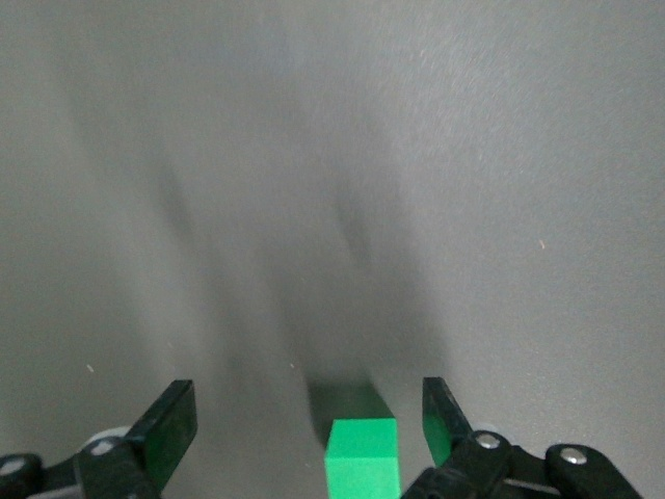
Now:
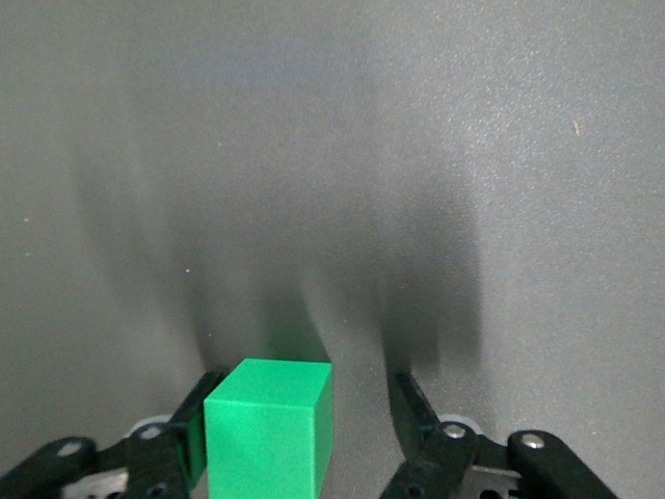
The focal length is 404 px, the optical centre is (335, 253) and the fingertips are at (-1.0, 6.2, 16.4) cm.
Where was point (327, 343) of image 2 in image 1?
[389, 400]
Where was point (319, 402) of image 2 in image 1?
[397, 452]
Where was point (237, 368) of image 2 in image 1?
[333, 428]
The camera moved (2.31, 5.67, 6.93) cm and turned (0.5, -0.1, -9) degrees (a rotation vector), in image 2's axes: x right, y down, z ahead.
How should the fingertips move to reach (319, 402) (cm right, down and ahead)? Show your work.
In image 1: (397, 452)
Lens distortion: small
Corrected for the turn = (397, 452) rotated by (-0.5, 0.1, 9) degrees = (366, 464)
Disparity in y = 464 - 402 = 62 px
Pixels from centre = 464 - 253 = 211 px
Depth = (focal length * move down - pixels from centre * move ahead) / disparity = (404 * 5.67 - 211 * 6.93) / 62 = (2290.68 - 1462.23) / 62 = 828.45 / 62 = 13.4 cm
Right of the camera = (x - centre x) * depth / focal length = (319 - 335) * 13.4 / 404 = -0.5 cm
Down from the camera = (y - centre y) * depth / focal length = (402 - 253) * 13.4 / 404 = 4.9 cm
From the fingertips = (right, down, depth) - fingertips = (-0.5, 4.9, 13.4) - (-1.0, 6.2, 16.4) = (0.5, -1.3, -3.0) cm
Between the fingers? maybe
